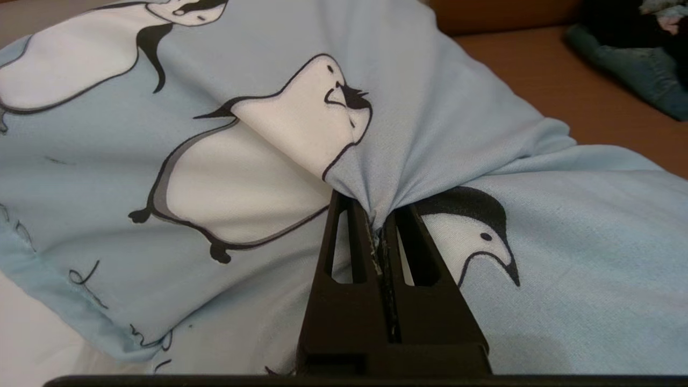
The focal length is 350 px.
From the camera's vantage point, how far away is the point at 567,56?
71.7cm

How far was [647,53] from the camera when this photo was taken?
629 millimetres

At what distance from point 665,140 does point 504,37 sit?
36.7 centimetres

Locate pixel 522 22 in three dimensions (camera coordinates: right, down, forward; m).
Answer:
(0.397, -0.383, 0.758)

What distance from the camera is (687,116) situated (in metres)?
0.601

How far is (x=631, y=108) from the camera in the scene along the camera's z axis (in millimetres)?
637

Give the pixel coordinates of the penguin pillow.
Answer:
[226, 177]

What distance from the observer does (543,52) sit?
0.731 m

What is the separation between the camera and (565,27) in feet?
2.491

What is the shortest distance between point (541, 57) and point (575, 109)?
15.4cm

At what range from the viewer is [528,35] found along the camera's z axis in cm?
76.3

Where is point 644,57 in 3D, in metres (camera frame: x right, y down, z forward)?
(0.556, -0.254, 0.630)

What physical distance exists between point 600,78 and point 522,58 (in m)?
0.152

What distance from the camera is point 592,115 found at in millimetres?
637
